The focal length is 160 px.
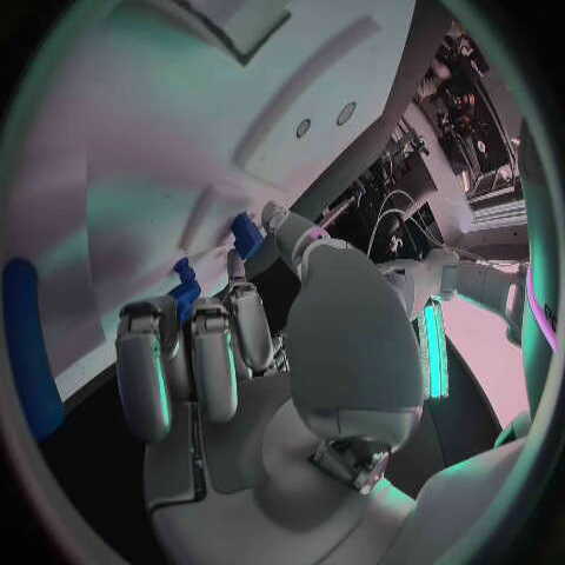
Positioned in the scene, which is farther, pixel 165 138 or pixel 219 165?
pixel 219 165

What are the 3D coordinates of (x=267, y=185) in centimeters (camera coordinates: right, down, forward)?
(-0.9, -6.8, 13.1)

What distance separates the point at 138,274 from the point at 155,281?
0.027 metres

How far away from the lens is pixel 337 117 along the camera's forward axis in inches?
3.83

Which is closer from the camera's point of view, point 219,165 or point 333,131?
point 219,165

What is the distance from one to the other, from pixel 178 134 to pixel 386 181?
82.0cm

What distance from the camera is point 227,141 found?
6.8cm

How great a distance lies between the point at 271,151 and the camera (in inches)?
3.57

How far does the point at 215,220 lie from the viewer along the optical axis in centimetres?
11.1

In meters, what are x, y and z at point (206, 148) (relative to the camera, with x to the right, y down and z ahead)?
(-0.035, -0.052, 0.063)

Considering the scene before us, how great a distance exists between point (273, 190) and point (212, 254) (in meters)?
0.086

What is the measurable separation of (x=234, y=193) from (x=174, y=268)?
76 millimetres

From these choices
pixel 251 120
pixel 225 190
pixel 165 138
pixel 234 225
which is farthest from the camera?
pixel 234 225

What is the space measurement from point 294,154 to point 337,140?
6.9 cm

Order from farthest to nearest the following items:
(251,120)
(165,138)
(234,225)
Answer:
(234,225) → (251,120) → (165,138)

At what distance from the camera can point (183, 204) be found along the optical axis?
0.079 m

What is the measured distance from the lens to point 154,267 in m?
0.097

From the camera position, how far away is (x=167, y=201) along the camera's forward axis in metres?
0.069

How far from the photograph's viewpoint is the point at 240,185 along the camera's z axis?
0.104 metres

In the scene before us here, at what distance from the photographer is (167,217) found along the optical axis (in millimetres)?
76

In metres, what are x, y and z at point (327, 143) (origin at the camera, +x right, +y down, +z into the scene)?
(0.050, -0.111, 0.130)

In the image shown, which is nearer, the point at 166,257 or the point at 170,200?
the point at 170,200

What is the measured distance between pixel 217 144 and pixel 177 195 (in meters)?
0.031
